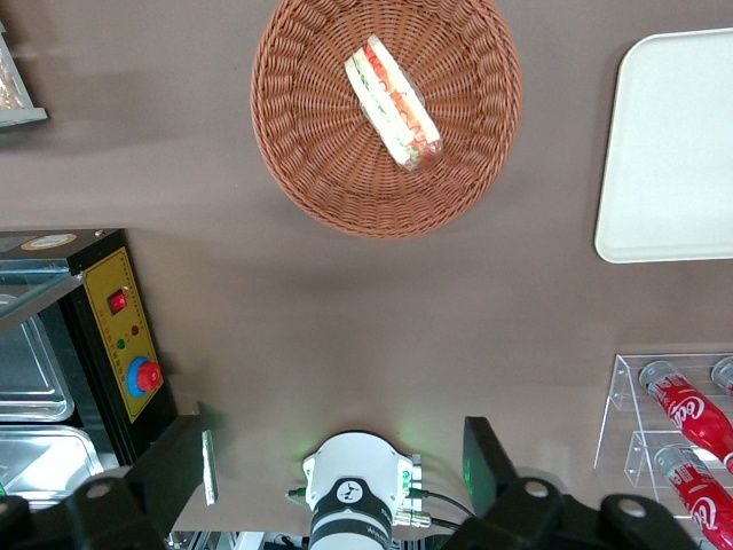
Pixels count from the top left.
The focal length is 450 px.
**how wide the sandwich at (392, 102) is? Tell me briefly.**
Just about 5.2cm.

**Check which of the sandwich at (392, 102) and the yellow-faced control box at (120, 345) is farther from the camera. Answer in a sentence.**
It's the yellow-faced control box.

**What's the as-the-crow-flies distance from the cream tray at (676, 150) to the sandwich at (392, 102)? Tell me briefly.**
Somewhere around 35.7cm.

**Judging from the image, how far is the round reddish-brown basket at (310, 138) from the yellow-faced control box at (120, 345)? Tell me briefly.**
Just about 37.6cm.

